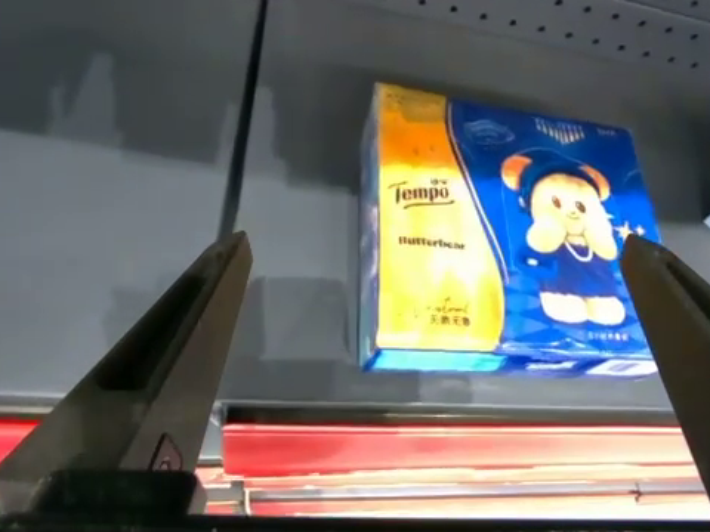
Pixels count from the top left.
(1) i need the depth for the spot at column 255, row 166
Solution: 0.284 m.
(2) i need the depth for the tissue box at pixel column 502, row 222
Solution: 0.236 m.
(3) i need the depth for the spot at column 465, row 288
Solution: 0.219 m.
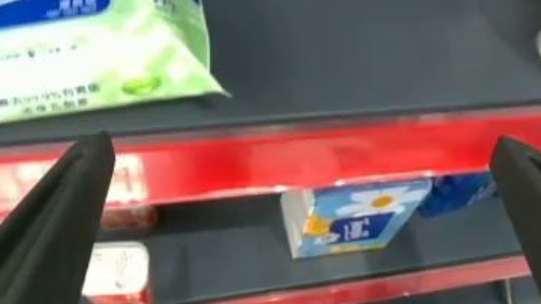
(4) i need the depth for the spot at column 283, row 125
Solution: 0.307 m.
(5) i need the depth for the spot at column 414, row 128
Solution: 0.322 m.
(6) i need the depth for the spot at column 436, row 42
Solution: 0.365 m.
